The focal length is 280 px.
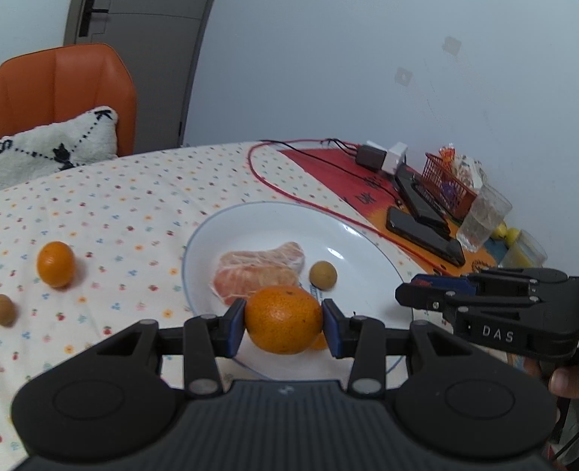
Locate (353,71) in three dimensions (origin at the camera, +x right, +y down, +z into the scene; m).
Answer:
(0.230, -0.586, 0.853)

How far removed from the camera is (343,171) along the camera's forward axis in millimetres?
560

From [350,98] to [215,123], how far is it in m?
0.916

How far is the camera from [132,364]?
6.0 cm

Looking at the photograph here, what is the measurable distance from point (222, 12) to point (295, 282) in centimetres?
173.6

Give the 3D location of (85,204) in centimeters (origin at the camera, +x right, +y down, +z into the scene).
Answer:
(-24.2, -3.7, 26.4)

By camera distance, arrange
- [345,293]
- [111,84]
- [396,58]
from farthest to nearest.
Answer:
[396,58]
[111,84]
[345,293]

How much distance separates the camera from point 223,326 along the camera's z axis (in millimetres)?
107

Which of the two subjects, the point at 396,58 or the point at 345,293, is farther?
the point at 396,58

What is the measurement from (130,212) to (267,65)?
1143mm

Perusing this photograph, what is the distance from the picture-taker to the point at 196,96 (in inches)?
63.09

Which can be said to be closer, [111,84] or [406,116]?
[111,84]

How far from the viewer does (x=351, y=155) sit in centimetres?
63.9

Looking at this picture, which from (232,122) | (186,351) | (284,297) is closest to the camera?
(186,351)

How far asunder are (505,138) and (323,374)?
79.5 centimetres

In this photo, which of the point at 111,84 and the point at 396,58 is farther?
the point at 396,58

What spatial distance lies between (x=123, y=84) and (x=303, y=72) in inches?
27.96

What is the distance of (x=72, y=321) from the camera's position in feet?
0.534

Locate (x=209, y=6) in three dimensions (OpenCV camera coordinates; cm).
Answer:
(-50.1, -145.7, 126.6)

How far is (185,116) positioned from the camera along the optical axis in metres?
1.744

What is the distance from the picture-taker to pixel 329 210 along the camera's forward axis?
395 mm

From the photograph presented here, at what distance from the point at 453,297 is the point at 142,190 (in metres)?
0.351

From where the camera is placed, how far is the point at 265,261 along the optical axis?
0.250 meters
